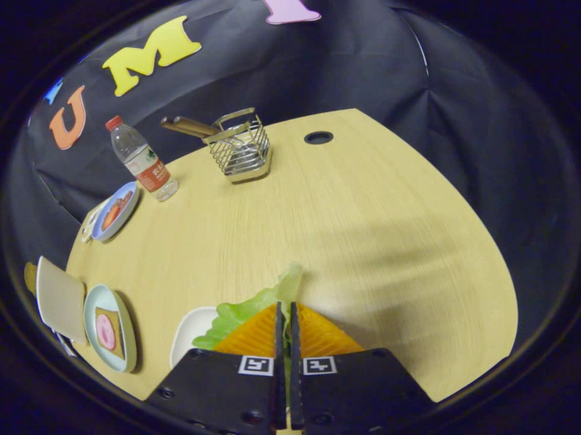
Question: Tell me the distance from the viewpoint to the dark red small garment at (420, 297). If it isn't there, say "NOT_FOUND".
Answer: NOT_FOUND

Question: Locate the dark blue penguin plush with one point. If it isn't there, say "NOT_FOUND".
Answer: NOT_FOUND

Question: What's the camera's distance to the small white tray at (187, 338)? If it isn't there, say "NOT_FOUND".
Answer: approx. 0.147 m

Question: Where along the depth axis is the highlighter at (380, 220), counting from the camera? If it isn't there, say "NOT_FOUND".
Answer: NOT_FOUND

Question: Not the pixel distance, the real one: how far is the wooden table at (321, 229) from the spot at pixel (454, 248)? If it isn't there, say "NOT_FOUND".
Answer: approx. 0.156 m

